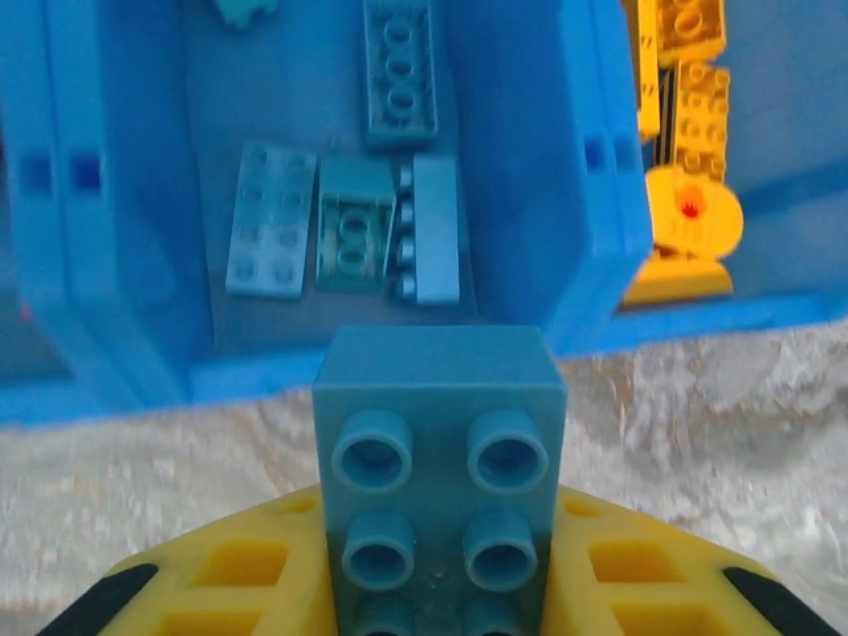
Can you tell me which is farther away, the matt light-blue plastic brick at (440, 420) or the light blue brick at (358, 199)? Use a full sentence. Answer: In this photo, of the matt light-blue plastic brick at (440, 420) and the light blue brick at (358, 199), the more distant one is the light blue brick.
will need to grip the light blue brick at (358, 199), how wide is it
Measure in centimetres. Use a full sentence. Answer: Measured across, the light blue brick at (358, 199) comes to 3.2 cm.
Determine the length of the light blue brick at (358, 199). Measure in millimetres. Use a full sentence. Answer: The physical length of the light blue brick at (358, 199) comes to roughly 59 mm.
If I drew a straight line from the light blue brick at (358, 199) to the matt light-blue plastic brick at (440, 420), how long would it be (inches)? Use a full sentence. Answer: distance from the light blue brick at (358, 199) to the matt light-blue plastic brick at (440, 420) is roughly 6.8 in
